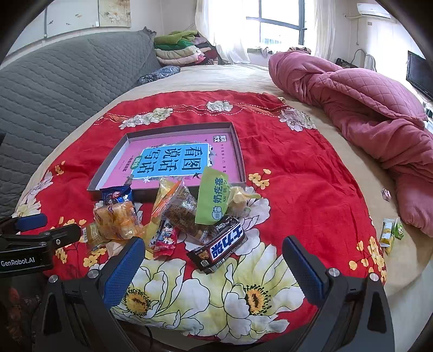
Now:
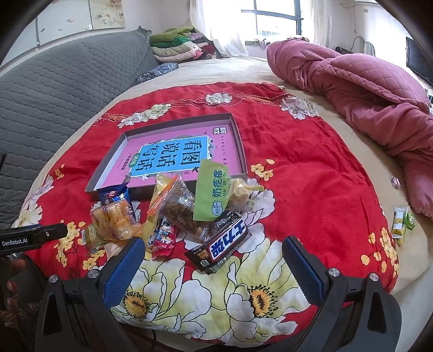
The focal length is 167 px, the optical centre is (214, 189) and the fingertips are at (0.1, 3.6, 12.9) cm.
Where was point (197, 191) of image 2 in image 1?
[199, 196]
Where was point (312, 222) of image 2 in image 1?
[305, 229]
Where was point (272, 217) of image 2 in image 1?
[267, 223]
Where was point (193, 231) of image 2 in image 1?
[193, 233]
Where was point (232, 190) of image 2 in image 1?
[231, 197]
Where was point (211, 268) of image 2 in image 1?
[210, 268]
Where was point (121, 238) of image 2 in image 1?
[124, 237]
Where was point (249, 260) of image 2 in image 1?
[246, 262]
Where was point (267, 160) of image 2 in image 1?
[264, 170]
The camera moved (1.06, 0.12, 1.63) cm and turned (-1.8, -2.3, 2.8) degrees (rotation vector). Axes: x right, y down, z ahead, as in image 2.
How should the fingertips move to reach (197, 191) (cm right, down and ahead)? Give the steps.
Match in image 1: (199, 196)
Lens distortion: small
Corrected for the turn = (199, 196) rotated by (1.8, 2.3, -2.8) degrees = (206, 191)
Disparity in x = 206 - 197 = 9 px, too small to triangulate
Depth by eye ≈ 20.7 cm
Right of the camera = (x - centre x) * depth / focal length = (197 - 214) * 20.7 / 167 = -2.1 cm
Down from the camera = (y - centre y) * depth / focal length = (191 - 189) * 20.7 / 167 = 0.2 cm
From the fingertips = (right, down, depth) - fingertips = (-2.1, 0.2, 20.7) - (0.1, 3.6, 12.9) = (-2.2, -3.4, 7.8) cm
Would the fingertips close on that exact spot? no
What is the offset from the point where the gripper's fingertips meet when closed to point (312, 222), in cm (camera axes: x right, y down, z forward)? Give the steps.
Match in image 1: (305, 229)
Lens distortion: too large to triangulate
Depth by eye ≈ 20.0 cm
Right of the camera ≈ 13.7 cm
Down from the camera ≈ 4.6 cm
From the fingertips = (right, down, depth) - fingertips = (13.7, 4.6, 20.0) - (0.1, 3.6, 12.9) = (13.6, 1.0, 7.1) cm
Would the fingertips close on that exact spot? no
